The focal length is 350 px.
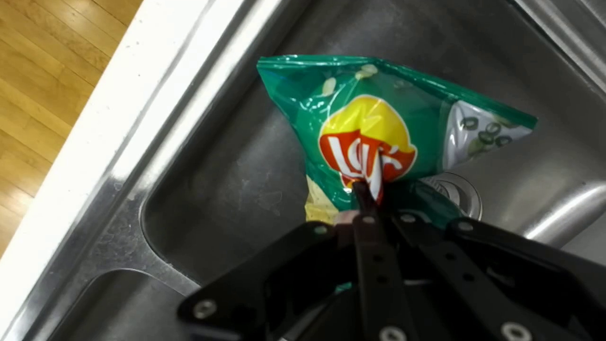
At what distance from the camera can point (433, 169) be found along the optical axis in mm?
149

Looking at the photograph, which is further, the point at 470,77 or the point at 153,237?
the point at 470,77

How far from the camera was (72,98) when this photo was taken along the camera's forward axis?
118.3 cm

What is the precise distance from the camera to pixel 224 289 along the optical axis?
9.1 centimetres

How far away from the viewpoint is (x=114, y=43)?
1.11 m

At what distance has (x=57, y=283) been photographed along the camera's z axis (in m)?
0.35

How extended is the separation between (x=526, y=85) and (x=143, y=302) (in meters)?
0.56

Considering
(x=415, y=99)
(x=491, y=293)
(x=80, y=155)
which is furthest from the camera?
(x=80, y=155)

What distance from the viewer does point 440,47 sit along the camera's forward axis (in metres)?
0.36

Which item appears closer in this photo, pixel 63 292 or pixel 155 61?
pixel 155 61

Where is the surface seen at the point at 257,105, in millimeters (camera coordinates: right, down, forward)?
(-56, -69, 394)

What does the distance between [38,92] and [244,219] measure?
1.15 metres

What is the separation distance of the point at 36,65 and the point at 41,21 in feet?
0.48

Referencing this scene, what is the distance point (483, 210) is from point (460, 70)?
0.604 feet

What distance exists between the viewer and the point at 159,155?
0.30m

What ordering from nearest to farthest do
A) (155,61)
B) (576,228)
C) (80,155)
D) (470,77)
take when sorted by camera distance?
(155,61) < (80,155) < (470,77) < (576,228)

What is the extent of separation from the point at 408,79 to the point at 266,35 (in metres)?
0.15

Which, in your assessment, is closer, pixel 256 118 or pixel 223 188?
pixel 256 118

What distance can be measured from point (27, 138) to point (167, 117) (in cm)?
130.8

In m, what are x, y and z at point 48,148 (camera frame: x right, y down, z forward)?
(-0.932, -0.067, 1.250)

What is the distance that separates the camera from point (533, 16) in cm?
24.6

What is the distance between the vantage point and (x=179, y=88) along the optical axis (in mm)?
272

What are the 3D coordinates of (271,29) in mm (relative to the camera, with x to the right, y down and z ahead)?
(-26, -106, 267)
